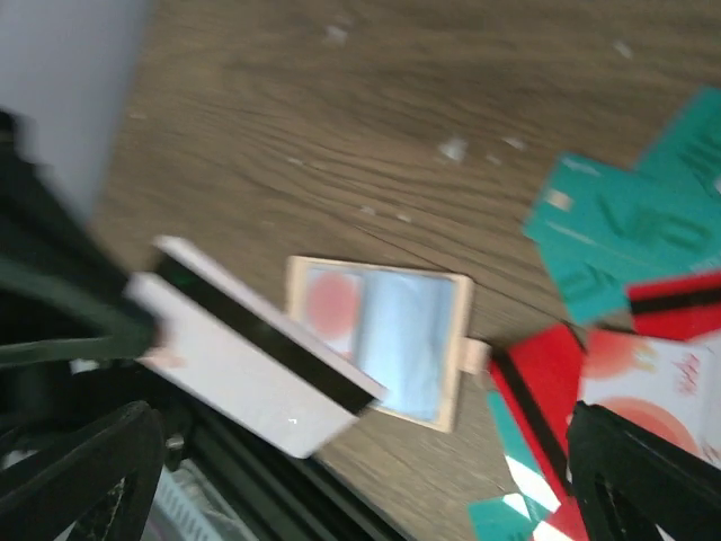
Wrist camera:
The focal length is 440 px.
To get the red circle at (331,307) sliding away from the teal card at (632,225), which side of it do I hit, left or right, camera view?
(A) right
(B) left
(A) right
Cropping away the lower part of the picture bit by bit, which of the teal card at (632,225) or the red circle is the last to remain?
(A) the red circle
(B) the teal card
(B) the teal card
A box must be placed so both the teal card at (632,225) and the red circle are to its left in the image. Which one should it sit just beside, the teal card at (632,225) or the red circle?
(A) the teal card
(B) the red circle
(A) the teal card
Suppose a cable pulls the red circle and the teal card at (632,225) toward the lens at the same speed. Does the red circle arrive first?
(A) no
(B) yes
(A) no
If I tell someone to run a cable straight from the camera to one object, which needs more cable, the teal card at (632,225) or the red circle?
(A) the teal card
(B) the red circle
(B) the red circle
